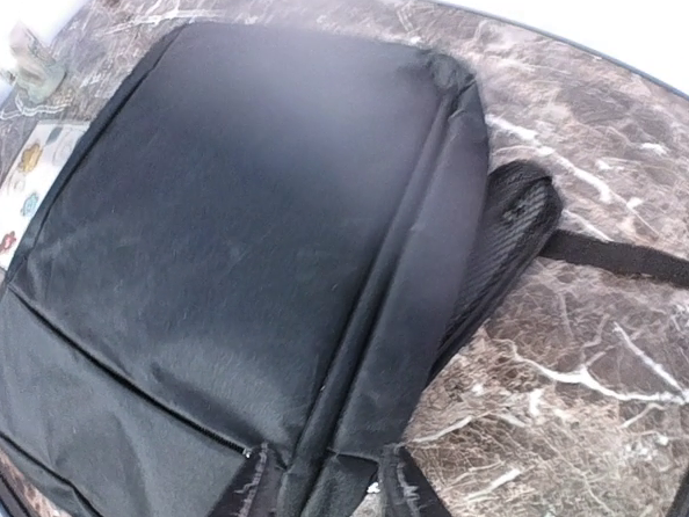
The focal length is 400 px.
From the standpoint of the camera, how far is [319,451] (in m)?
0.180

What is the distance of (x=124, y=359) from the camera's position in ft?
0.615

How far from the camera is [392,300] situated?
20.8 cm

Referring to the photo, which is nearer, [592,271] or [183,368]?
[183,368]

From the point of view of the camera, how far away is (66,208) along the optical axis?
243 mm

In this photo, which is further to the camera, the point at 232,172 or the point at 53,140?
the point at 53,140

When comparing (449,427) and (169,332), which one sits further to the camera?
(449,427)

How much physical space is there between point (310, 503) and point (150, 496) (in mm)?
89

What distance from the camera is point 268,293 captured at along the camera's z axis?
0.199 meters

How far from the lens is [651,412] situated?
0.719 feet

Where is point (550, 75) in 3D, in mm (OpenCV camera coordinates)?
(203, -179, 327)

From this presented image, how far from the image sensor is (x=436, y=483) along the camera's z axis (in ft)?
0.772

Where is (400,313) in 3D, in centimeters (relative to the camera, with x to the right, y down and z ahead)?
(3.0, 2.9, 20.8)

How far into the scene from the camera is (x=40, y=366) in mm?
203

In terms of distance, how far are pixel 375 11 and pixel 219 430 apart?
0.439 metres

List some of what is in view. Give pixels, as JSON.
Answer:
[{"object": "zipper", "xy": [244, 452]}]

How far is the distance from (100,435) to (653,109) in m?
0.530

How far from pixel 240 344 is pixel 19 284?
0.639ft
